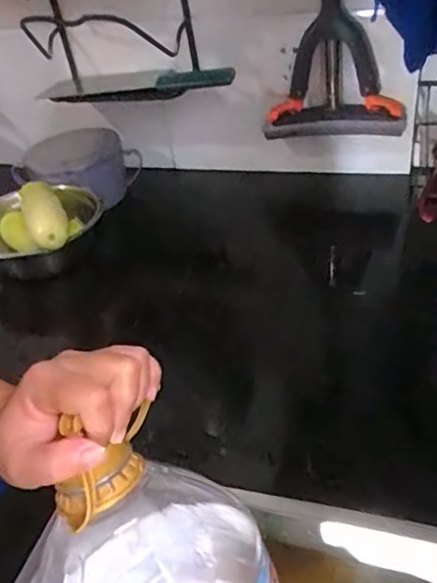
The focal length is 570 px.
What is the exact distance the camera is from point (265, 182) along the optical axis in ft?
3.082

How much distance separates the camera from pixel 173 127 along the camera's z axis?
0.929m

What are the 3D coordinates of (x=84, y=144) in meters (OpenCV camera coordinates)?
(-0.203, -0.223, 0.873)

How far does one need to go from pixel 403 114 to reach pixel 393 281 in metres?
0.240

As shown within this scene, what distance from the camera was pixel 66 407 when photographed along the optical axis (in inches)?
12.58

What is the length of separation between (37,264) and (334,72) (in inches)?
18.51

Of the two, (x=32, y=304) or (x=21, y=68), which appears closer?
(x=32, y=304)

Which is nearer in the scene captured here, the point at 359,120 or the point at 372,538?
the point at 372,538

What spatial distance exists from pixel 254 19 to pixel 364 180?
0.949 feet

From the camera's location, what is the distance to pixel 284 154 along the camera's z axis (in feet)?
2.912

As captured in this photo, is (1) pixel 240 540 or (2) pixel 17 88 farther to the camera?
(2) pixel 17 88

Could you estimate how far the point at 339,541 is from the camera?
17.03 inches

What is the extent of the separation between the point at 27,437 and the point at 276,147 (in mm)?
665

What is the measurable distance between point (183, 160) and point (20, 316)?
1.243 ft

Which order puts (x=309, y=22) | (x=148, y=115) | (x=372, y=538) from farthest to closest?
(x=148, y=115) → (x=309, y=22) → (x=372, y=538)

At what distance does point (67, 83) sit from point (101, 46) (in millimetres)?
98

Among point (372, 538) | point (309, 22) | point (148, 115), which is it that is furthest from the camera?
point (148, 115)

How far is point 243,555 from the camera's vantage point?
44.9cm

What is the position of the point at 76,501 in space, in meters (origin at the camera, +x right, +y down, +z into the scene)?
(-0.085, 0.126, 0.343)

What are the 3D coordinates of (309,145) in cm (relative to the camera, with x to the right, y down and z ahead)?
(13.7, -21.9, 85.8)

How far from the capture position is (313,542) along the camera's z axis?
0.439 metres

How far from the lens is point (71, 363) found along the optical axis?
1.127ft

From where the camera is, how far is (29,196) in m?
0.763
